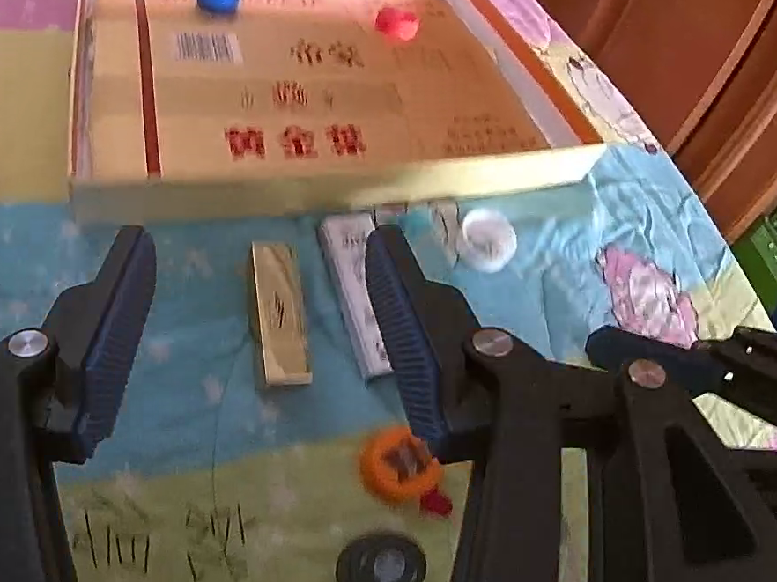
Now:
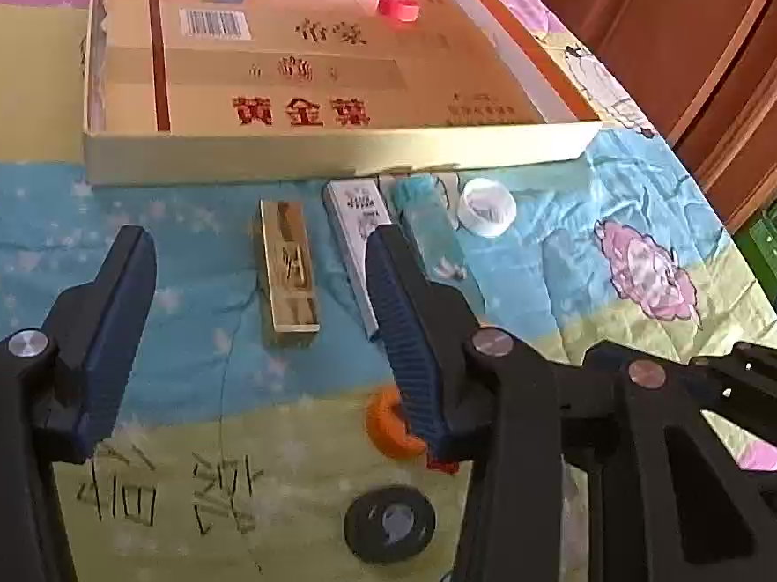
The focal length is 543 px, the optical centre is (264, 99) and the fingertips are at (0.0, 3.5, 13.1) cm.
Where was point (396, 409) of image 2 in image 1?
[389, 457]
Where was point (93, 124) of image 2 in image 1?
[80, 161]
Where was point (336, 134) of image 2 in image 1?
[331, 165]
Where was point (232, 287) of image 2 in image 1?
[223, 333]
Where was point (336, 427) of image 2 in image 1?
[328, 473]
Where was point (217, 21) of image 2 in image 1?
[208, 44]
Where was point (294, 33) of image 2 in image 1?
[288, 55]
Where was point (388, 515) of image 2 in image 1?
[380, 561]
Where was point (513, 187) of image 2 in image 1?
[513, 216]
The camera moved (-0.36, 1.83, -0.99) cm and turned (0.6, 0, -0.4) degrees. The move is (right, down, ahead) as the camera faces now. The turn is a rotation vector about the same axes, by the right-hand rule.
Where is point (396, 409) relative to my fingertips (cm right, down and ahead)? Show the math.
In image 1: (389, 457)
Lens distortion: too large to triangulate
Depth by eye: about 16.6 cm
Right of the camera: about 4.7 cm
Down from the camera: about 11.0 cm
Offset = (right, down, depth) - fingertips = (4.7, 11.0, 16.6) - (0.0, 3.5, 13.1) = (4.7, 7.5, 3.5) cm
Would the fingertips close on that exact spot? no
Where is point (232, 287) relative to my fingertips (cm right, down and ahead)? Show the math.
In image 1: (223, 333)
Lens distortion: too large to triangulate
Depth by eye: about 20.7 cm
Right of the camera: about -1.3 cm
Down from the camera: about 7.5 cm
Offset = (right, down, depth) - fingertips = (-1.3, 7.5, 20.7) - (0.0, 3.5, 13.1) = (-1.3, 4.0, 7.6) cm
Would the fingertips close on that exact spot? no
